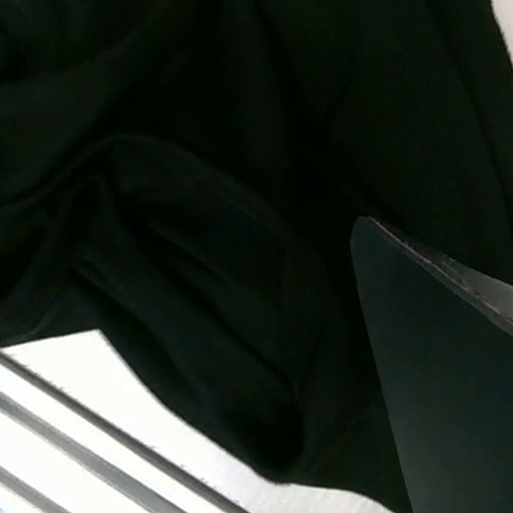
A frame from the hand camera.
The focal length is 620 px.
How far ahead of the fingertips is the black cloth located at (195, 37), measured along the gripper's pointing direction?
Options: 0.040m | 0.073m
0.073m
